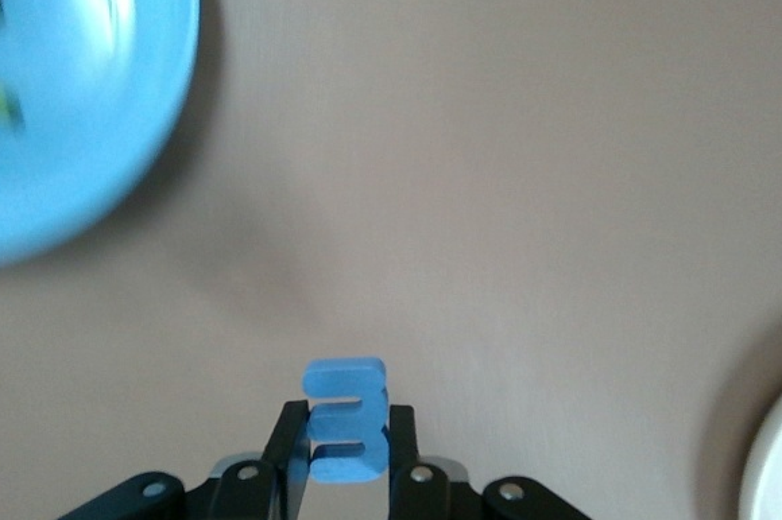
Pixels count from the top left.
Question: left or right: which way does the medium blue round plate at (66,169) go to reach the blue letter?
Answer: right

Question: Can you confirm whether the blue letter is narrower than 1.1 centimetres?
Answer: nope

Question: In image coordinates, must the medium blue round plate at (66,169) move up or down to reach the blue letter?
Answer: down

